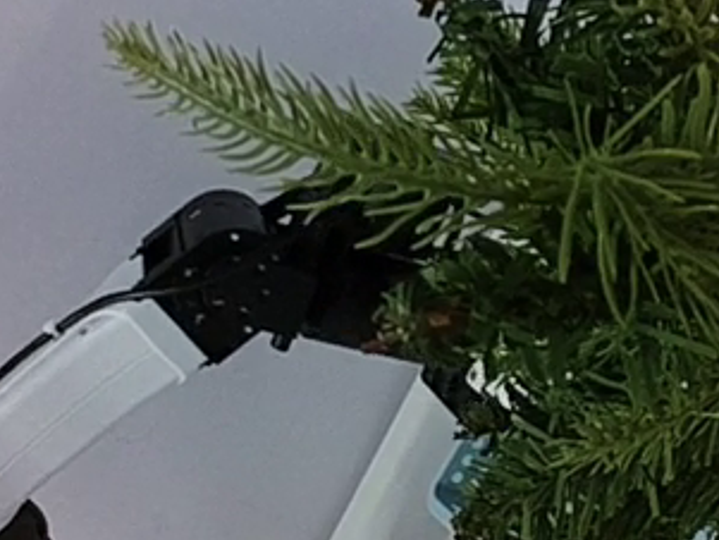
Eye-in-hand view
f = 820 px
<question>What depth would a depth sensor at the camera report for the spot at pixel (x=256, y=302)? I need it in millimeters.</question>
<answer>403 mm.</answer>
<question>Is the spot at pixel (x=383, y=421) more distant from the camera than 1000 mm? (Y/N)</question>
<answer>N.</answer>
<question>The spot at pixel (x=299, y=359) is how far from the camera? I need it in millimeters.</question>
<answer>795 mm.</answer>
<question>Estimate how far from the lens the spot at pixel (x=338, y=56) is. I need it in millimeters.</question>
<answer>790 mm.</answer>
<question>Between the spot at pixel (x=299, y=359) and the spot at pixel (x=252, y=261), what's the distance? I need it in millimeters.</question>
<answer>409 mm.</answer>
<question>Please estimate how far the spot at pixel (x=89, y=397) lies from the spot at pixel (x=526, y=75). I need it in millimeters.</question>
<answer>355 mm.</answer>
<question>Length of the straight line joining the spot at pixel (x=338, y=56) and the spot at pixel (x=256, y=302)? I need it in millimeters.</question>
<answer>449 mm.</answer>
